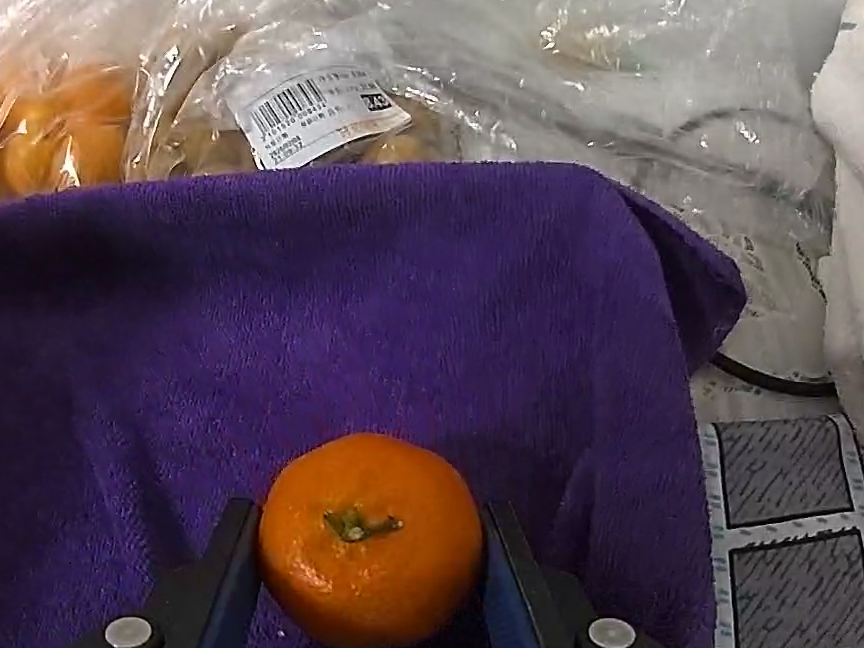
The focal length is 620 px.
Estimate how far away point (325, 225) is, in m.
0.16
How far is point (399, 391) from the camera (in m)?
0.15
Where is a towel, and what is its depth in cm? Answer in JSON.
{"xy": [64, 377], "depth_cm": 16.9}
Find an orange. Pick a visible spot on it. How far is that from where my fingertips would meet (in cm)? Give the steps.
Where the fingertips would meet: pixel (371, 531), depth ≈ 12.9 cm
Orange: pixel (369, 539), depth ≈ 9.7 cm
Forward = object depth - fingertip depth = 9.7 - 12.9 = -3.2 cm
Right of the fingertips ≈ -0.1 cm
Down from the fingertips ≈ -0.8 cm
Distance = √(forward² + right² + down²) = √((-3.2)² + (-0.1)² + (-0.8)²) = 3.3 cm
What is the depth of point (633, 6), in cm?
18.7
